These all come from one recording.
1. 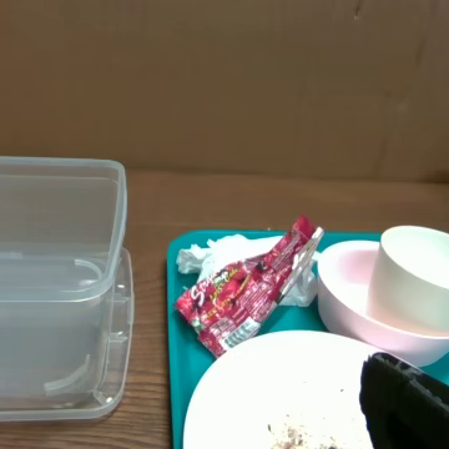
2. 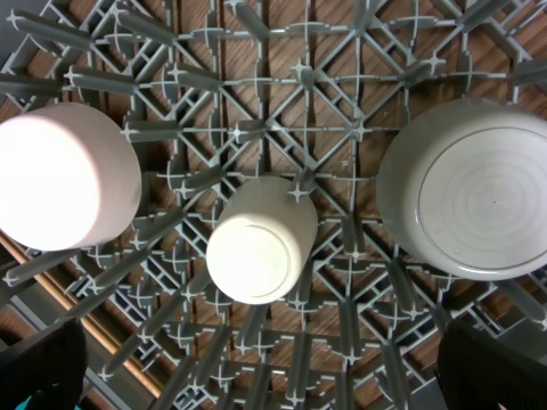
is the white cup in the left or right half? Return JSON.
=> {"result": "left"}
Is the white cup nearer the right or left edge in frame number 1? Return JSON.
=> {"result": "right"}
